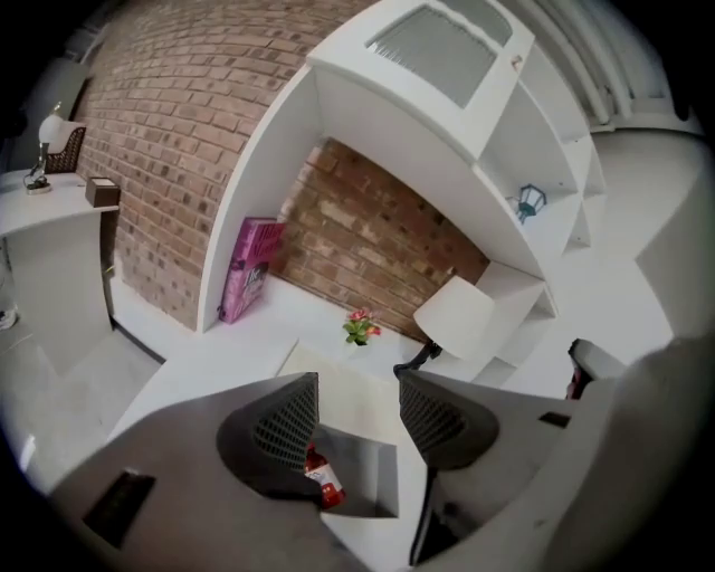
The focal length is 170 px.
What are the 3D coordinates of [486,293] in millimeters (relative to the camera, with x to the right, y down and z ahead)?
(446, 26, 503)

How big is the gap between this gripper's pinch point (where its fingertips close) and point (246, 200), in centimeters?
30.8

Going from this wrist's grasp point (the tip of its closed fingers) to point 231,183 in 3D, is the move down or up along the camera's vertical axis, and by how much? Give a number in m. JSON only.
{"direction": "up", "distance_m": 0.202}

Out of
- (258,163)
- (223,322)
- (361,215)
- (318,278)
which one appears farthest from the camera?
(318,278)

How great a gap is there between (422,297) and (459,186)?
461mm

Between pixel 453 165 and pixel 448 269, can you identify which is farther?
pixel 448 269

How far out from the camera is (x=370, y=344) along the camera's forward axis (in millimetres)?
585

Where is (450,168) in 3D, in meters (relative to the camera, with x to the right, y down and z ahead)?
(0.169, -0.215, 0.249)

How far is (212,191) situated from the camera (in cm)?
42.0

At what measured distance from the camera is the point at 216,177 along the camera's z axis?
40.4cm

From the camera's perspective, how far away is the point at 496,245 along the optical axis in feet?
1.328

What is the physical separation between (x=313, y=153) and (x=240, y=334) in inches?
21.28

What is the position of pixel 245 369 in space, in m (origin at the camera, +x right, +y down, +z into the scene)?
(-0.221, 0.164, 0.276)

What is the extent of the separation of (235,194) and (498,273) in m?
0.739

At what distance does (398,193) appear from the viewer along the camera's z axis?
0.503m

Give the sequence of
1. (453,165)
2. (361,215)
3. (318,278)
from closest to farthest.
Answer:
(453,165)
(361,215)
(318,278)

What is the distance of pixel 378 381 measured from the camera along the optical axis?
0.343m

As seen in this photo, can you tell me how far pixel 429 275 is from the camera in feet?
2.065

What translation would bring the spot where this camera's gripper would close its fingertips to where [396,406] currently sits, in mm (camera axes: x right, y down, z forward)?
(70, 195, 191)

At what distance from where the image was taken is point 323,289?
599 millimetres

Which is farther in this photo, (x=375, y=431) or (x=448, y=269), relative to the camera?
(x=448, y=269)

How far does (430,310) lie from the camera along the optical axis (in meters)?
0.443

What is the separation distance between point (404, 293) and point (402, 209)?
31.1 centimetres

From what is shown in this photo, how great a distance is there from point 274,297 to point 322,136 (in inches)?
20.54

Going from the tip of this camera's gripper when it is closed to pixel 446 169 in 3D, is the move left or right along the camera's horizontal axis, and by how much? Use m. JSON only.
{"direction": "right", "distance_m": 0.159}

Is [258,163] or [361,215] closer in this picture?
[258,163]

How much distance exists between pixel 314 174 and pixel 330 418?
0.600 metres
